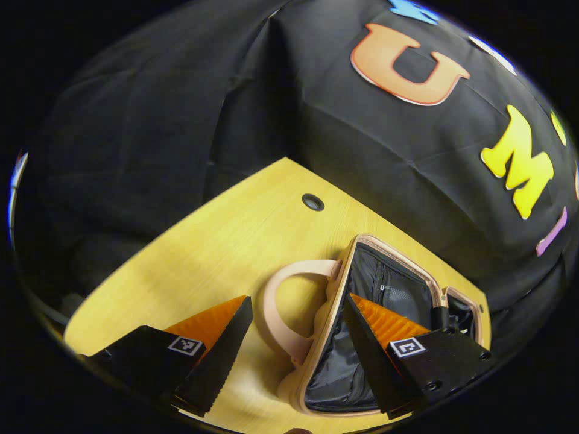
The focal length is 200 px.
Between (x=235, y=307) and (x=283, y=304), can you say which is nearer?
(x=235, y=307)

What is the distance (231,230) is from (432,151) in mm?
457

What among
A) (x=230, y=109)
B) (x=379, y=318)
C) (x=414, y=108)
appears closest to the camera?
(x=379, y=318)

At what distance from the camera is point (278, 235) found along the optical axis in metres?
0.258

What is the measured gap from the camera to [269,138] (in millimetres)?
447

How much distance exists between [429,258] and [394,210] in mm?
197

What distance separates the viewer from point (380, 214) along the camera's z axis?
0.457 m

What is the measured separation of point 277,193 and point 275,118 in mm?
239

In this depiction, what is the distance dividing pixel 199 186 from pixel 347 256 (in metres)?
0.442

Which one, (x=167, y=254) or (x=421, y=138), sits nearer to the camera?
(x=167, y=254)

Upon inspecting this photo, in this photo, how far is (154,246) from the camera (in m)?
0.164

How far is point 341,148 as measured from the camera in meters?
0.404

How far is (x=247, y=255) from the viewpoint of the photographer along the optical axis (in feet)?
0.694

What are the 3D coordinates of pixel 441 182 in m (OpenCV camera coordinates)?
(0.371, -0.098, 0.356)

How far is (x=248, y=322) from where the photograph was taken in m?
0.124

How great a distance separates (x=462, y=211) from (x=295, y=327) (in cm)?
52.5

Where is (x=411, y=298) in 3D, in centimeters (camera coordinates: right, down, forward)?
(17.1, 13.2, 20.9)

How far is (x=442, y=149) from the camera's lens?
315 mm

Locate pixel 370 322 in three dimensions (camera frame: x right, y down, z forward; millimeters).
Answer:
(49, 75, 94)

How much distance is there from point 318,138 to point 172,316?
451 millimetres

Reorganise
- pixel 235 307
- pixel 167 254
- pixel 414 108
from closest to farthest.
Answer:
pixel 235 307, pixel 167 254, pixel 414 108

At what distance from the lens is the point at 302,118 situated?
39.0 centimetres
